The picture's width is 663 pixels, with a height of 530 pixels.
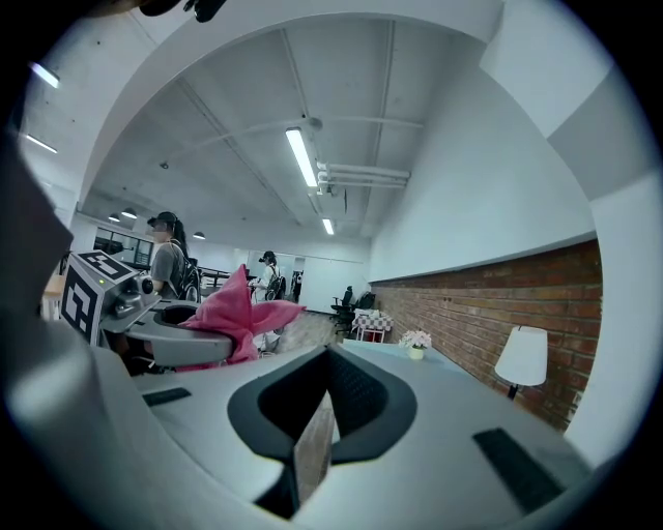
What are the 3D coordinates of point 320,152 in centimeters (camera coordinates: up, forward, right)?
(171.5, 209.2, -15.2)

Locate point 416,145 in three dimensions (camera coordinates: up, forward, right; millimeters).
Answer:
(1402, 1433, 1017)

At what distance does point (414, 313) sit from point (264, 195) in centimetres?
396.8

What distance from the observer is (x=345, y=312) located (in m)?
3.83

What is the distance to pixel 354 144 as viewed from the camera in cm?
186.0

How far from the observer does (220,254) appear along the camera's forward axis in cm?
502.5

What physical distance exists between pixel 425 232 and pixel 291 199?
3275 mm

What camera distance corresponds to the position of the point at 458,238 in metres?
0.83

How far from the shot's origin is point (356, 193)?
9.607 ft

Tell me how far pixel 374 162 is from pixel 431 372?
8.089ft

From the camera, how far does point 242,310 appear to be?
15.2 centimetres

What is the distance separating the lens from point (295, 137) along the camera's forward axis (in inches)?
57.04

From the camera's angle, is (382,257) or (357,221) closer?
(382,257)

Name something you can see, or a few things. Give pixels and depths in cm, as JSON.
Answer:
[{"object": "cloth", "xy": [235, 311], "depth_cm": 14.8}]

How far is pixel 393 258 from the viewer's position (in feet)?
7.55

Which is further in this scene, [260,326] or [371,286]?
[371,286]

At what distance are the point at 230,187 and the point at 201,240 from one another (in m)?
3.38

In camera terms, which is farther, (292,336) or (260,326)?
(292,336)
